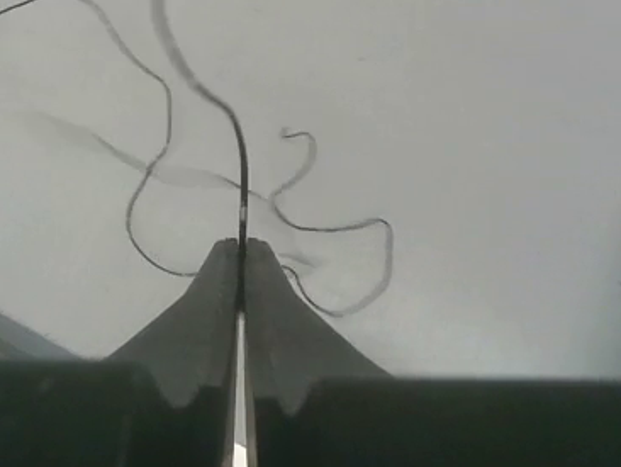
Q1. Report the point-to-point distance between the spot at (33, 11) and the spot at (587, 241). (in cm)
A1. 43

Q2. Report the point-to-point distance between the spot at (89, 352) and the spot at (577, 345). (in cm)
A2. 31

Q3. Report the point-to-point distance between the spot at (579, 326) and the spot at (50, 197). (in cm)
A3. 36

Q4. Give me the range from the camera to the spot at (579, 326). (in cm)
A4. 42

